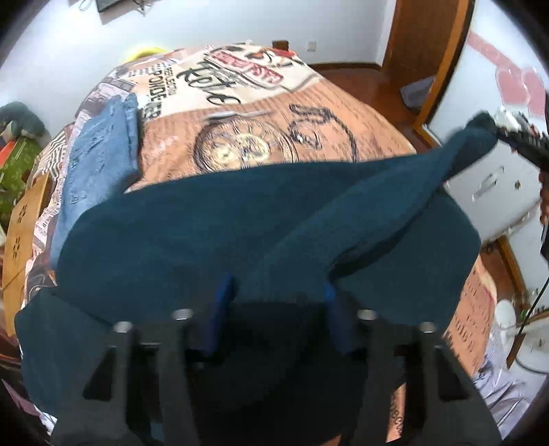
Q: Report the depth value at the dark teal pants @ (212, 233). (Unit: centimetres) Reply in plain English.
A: The dark teal pants @ (212, 233) sits about 16.1 cm away.
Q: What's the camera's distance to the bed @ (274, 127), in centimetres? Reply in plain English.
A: About 28.7 cm.
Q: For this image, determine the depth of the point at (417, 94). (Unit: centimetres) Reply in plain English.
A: Roughly 111.3 cm from the viewpoint.
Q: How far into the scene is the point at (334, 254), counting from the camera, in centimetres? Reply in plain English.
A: Close to 13.2 cm.
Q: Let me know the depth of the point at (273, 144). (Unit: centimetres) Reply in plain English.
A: The depth is 26.8 cm.
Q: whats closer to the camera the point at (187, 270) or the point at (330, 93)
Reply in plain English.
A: The closer one is the point at (187, 270).
